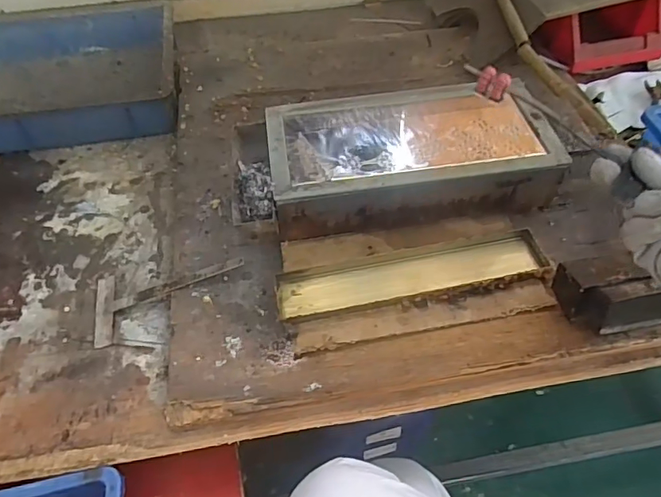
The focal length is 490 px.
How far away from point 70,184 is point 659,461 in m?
1.271

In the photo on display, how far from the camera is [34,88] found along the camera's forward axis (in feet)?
2.760

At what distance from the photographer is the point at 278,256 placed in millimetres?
581

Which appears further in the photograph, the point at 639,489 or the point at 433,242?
the point at 639,489

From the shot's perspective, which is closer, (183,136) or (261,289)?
(261,289)

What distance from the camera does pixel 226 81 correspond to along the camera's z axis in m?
0.806

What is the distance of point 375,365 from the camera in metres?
0.499

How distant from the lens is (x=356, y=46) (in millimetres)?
852

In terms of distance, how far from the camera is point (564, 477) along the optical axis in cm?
111.5

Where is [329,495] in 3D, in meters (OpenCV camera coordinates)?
(-0.001, 0.218, 0.440)

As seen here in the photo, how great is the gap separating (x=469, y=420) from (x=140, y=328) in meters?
0.948

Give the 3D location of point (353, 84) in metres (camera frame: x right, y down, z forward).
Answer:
(0.037, -0.262, 0.783)

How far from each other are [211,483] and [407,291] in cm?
29.3

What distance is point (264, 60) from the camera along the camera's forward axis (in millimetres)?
846

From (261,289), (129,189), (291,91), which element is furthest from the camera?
(291,91)

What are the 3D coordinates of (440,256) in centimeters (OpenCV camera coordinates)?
(12.4, 0.8, 55.3)

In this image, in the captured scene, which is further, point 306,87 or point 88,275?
point 306,87

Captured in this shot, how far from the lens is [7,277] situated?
60.8 cm

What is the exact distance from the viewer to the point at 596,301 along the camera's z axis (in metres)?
0.484

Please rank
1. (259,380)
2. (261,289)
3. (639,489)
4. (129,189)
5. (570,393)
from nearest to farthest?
(259,380)
(261,289)
(129,189)
(639,489)
(570,393)

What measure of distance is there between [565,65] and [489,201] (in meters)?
0.386

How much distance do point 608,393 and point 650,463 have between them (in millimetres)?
213

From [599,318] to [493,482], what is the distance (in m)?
0.779
